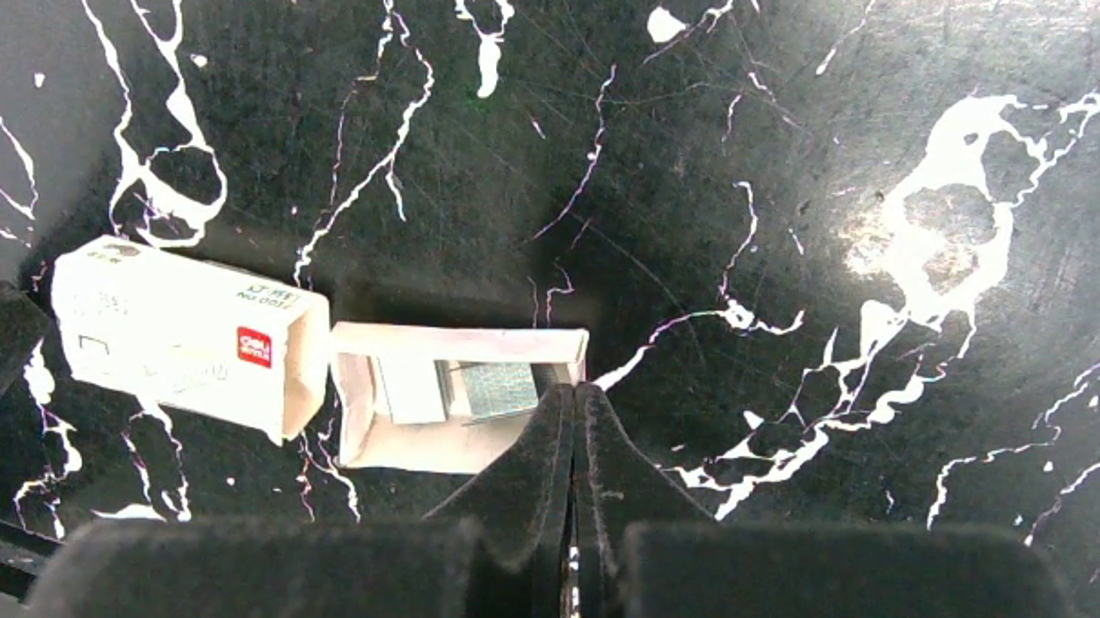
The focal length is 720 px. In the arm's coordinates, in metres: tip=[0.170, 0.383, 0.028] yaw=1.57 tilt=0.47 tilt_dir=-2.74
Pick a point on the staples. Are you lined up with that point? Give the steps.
Staples: at (488, 393)
Spot straight below the gripper: (585, 379)
Gap right in the image ~ -0.021 m
Gap up in the image ~ -0.003 m
Image right, in the arm's axes = (cos(yaw), sin(yaw)) = (cos(1.57), sin(1.57)) = (0.001, 1.000)
Image up, in the arm's axes = (-sin(yaw), cos(yaw)) = (-1.000, 0.001)
Move = gap right * image right + gap up * image up = -0.021 * (0.001, 1.000) + (-0.003) * (-1.000, 0.001) = (0.003, -0.021) m
Goal = tip + move = (0.170, 0.383) + (0.003, -0.021) = (0.173, 0.362) m
Length of the move = sqrt(0.003**2 + (-0.021)**2) = 0.021 m
Lined up (within 0.02 m)? 0.021 >= 0.02, so no
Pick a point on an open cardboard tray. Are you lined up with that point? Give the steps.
Open cardboard tray: at (437, 446)
Spot straight below the gripper: (585, 379)
Gap right in the image ~ -0.032 m
Gap up in the image ~ -0.014 m
Image right, in the arm's axes = (cos(yaw), sin(yaw)) = (cos(1.57), sin(1.57)) = (0.001, 1.000)
Image up, in the arm's axes = (-sin(yaw), cos(yaw)) = (-1.000, 0.001)
Move = gap right * image right + gap up * image up = -0.032 * (0.001, 1.000) + (-0.014) * (-1.000, 0.001) = (0.014, -0.032) m
Goal = tip + move = (0.170, 0.383) + (0.014, -0.032) = (0.184, 0.351) m
Length of the move = sqrt(0.014**2 + (-0.032)**2) = 0.035 m
Lined up (within 0.02 m)? 0.035 >= 0.02, so no
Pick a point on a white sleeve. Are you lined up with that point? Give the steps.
White sleeve: at (182, 337)
Spot straight below the gripper: (585, 379)
Gap right in the image ~ -0.083 m
Gap up in the image ~ 0.013 m
Image right, in the arm's axes = (cos(yaw), sin(yaw)) = (cos(1.57), sin(1.57)) = (0.001, 1.000)
Image up, in the arm's axes = (-sin(yaw), cos(yaw)) = (-1.000, 0.001)
Move = gap right * image right + gap up * image up = -0.083 * (0.001, 1.000) + 0.013 * (-1.000, 0.001) = (-0.013, -0.083) m
Goal = tip + move = (0.170, 0.383) + (-0.013, -0.083) = (0.157, 0.300) m
Length of the move = sqrt((-0.013)**2 + (-0.083)**2) = 0.084 m
Lined up (within 0.02 m)? 0.084 >= 0.02, so no
